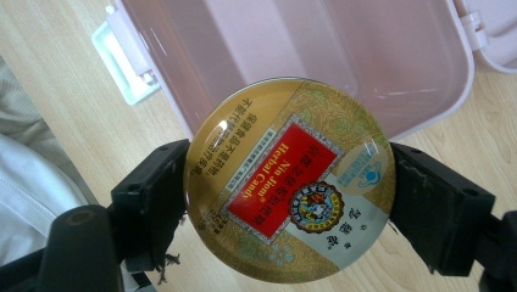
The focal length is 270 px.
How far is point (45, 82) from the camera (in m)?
0.250
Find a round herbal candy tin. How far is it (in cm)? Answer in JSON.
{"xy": [289, 169], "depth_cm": 8.1}
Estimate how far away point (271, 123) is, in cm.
7.9
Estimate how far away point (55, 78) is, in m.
0.250
